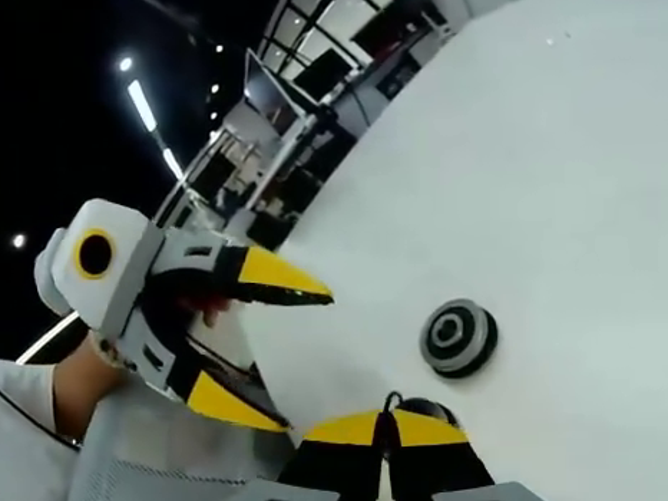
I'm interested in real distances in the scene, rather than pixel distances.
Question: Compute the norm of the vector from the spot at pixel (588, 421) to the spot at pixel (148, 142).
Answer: Around 4798 mm.

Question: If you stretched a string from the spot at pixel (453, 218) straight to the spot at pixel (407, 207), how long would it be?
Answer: Around 78 mm.

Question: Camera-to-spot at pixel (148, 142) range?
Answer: Around 3590 mm.

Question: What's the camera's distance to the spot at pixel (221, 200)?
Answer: Around 3793 mm.

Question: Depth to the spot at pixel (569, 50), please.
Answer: Around 230 mm.

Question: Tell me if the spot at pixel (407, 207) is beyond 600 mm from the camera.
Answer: No.

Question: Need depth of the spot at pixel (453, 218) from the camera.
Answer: Around 234 mm.

